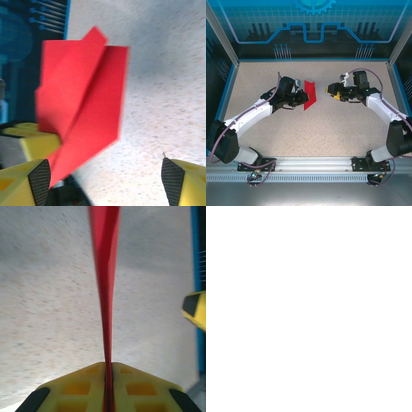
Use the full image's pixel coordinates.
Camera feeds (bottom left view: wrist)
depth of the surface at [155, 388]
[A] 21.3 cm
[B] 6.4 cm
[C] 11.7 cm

B

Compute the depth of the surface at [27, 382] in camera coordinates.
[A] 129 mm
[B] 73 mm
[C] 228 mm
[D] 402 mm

C

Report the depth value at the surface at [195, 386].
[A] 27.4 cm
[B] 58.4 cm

B

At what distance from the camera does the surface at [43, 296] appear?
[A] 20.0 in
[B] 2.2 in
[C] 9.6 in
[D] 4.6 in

C

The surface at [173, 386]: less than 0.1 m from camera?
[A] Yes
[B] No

A

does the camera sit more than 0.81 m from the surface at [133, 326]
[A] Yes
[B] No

B

